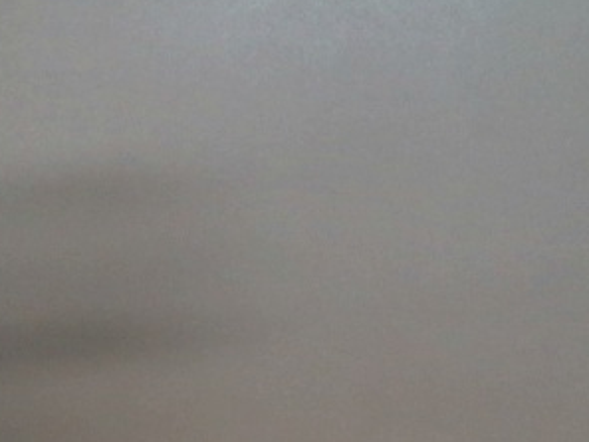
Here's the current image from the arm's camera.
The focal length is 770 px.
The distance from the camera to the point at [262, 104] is 56 cm.
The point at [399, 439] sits 62 cm from the camera.
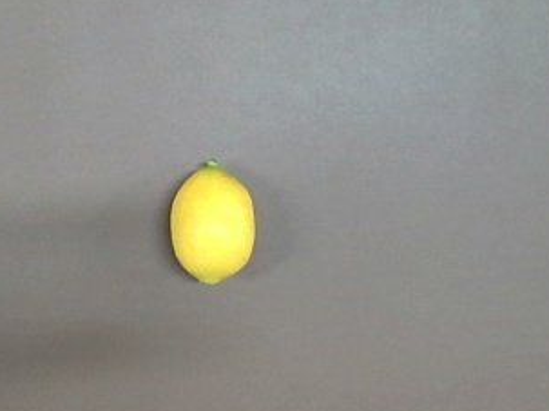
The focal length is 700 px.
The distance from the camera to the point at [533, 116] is 59 cm.
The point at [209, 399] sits 58 cm from the camera.
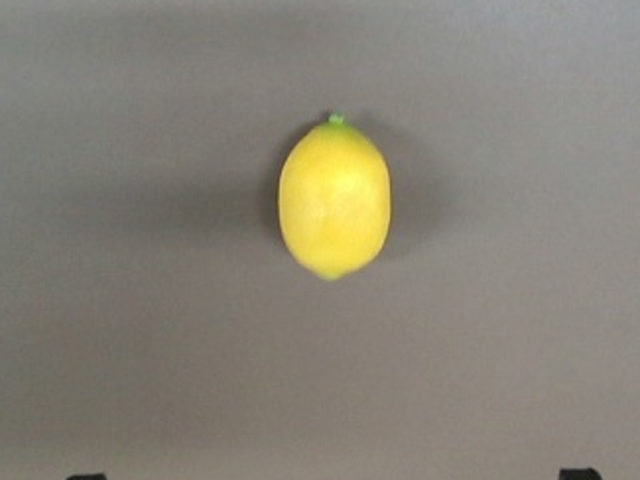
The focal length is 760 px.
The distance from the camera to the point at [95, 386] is 53 cm.
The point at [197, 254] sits 49 cm from the camera.
